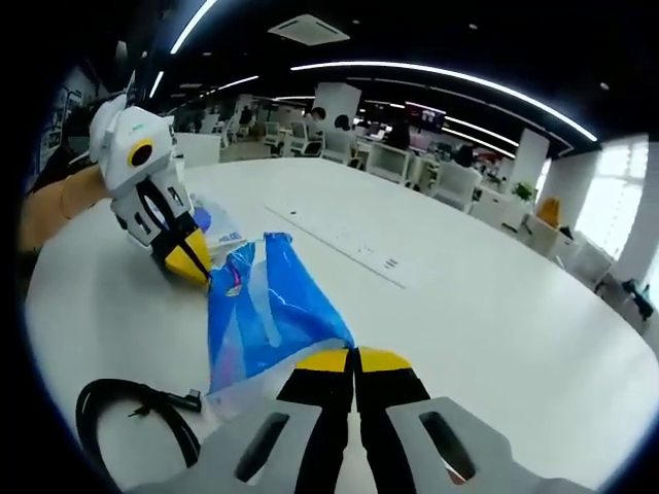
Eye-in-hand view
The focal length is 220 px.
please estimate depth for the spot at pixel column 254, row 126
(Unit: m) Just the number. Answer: 4.24
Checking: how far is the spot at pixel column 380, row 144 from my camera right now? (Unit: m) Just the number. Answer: 2.16
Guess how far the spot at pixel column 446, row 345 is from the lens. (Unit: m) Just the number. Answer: 0.20
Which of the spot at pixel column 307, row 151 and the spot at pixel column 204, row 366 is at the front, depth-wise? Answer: spot at pixel column 204, row 366
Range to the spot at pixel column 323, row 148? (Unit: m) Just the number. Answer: 2.86
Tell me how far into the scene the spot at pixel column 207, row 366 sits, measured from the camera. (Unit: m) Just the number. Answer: 0.13
